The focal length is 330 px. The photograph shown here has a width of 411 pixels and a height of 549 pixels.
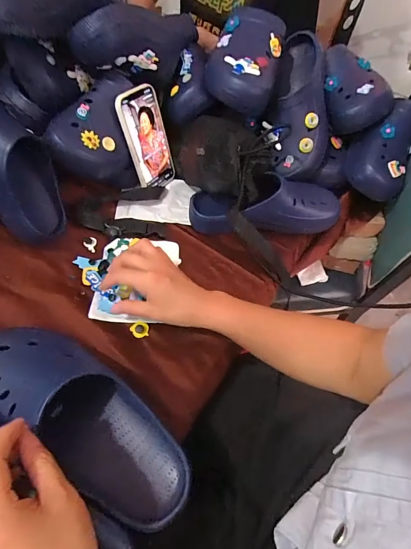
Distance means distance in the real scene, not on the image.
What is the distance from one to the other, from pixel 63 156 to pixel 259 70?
0.331m

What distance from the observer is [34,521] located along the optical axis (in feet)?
0.733

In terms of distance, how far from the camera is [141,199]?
0.590m

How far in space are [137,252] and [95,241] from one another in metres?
0.139

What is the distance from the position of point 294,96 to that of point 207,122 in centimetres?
15.8

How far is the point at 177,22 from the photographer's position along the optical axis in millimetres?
596

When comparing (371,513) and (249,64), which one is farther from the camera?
(249,64)

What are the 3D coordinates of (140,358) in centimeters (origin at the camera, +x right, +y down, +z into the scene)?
(-8.6, 11.0, 43.7)

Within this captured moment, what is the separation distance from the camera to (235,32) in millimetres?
550

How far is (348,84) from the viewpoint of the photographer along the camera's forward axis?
23.70 inches

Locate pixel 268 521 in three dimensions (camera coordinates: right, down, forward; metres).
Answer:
(0.078, 0.307, 0.413)

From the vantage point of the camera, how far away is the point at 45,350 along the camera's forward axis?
0.377 m

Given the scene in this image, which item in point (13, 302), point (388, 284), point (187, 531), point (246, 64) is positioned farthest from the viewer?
point (388, 284)

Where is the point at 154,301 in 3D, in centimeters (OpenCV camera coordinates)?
(-6.3, 3.3, 40.8)

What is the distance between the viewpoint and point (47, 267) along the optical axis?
509 mm

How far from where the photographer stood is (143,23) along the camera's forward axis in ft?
1.691

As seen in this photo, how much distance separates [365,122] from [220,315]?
44.6 centimetres

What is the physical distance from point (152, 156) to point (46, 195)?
0.193 meters

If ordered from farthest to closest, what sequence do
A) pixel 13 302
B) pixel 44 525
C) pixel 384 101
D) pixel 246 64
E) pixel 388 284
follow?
pixel 388 284 > pixel 384 101 > pixel 246 64 > pixel 13 302 > pixel 44 525

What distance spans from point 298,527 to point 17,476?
256 mm

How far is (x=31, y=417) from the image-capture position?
32.2 cm

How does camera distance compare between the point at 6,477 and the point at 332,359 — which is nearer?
the point at 6,477
